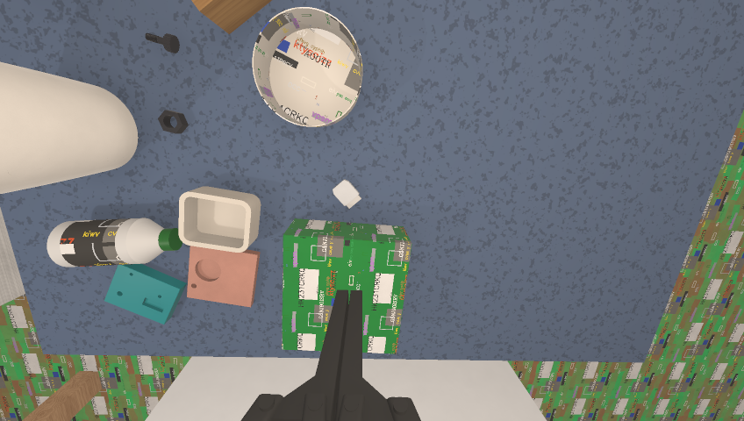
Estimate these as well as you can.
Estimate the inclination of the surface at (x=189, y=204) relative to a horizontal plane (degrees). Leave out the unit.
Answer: 90
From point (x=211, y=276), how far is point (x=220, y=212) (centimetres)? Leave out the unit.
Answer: 10
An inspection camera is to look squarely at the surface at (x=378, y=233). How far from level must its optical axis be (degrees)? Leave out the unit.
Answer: 0
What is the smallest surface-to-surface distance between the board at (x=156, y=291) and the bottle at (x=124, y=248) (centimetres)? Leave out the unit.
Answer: 1
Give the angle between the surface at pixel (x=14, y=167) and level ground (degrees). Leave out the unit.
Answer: 89
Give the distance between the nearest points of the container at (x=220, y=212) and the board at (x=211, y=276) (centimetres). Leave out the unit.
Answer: 1
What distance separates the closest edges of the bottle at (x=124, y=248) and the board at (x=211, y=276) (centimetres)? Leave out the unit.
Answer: 1
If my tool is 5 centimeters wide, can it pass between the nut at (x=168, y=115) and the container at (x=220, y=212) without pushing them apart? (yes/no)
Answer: yes
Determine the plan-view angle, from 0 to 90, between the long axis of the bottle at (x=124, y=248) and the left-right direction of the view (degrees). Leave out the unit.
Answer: 2
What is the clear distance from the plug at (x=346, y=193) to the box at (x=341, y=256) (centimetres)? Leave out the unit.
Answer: 2
